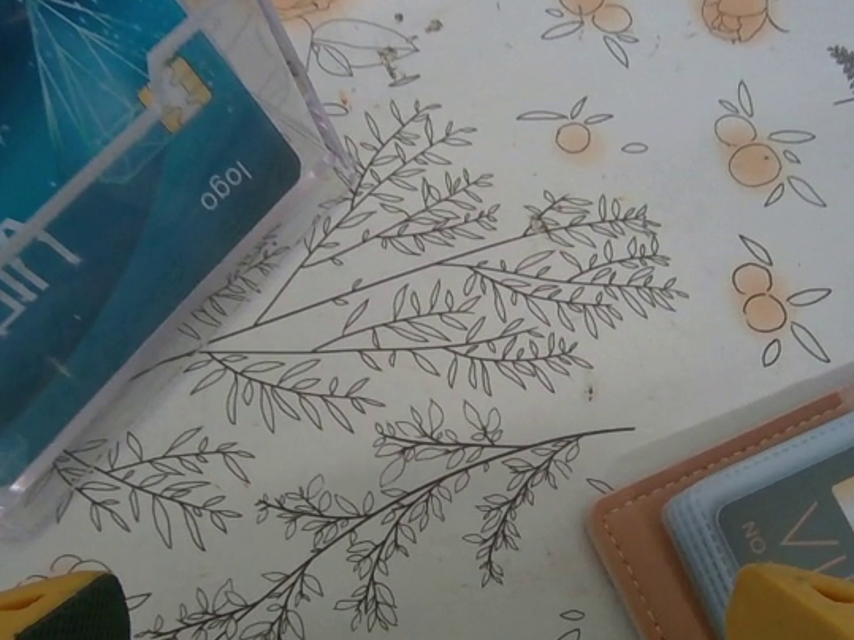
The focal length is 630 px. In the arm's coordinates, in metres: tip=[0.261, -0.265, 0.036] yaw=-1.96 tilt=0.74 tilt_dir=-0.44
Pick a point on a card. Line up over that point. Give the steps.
Card: at (838, 510)
Going straight down, the gripper lands at: (419, 590)
Offset right in the picture ≈ 0.077 m
Offset up in the picture ≈ 0.013 m
Picture right, in the arm's axes = (cos(yaw), sin(yaw)) = (cos(-1.96), sin(-1.96)) = (-0.379, -0.925)
Picture up, in the arm's axes = (-sin(yaw), cos(yaw)) = (0.925, -0.379)
Move = offset right * picture right + offset up * picture up = 0.077 * (-0.379, -0.925) + 0.013 * (0.925, -0.379) = (-0.017, -0.076) m
Target = tip + move = (0.261, -0.265) + (-0.017, -0.076) = (0.244, -0.341) m
Distance to move = sqrt((-0.017)^2 + (-0.076)^2) = 0.078 m
Lined up before moving (within 0.02 m)? 0.078 >= 0.02, so no
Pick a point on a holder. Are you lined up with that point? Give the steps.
Holder: at (656, 534)
Going straight down, the gripper lands at: (419, 590)
Offset right in the picture ≈ 0.047 m
Offset up in the picture ≈ 0.010 m
Picture right, in the arm's axes = (cos(yaw), sin(yaw)) = (cos(-1.96), sin(-1.96)) = (-0.379, -0.925)
Picture up, in the arm's axes = (-sin(yaw), cos(yaw)) = (0.925, -0.379)
Move = offset right * picture right + offset up * picture up = 0.047 * (-0.379, -0.925) + 0.010 * (0.925, -0.379) = (-0.009, -0.047) m
Target = tip + move = (0.261, -0.265) + (-0.009, -0.047) = (0.252, -0.312) m
Distance to move = sqrt((-0.009)^2 + (-0.047)^2) = 0.048 m
Lined up (within 0.02 m)? 0.048 >= 0.02, so no
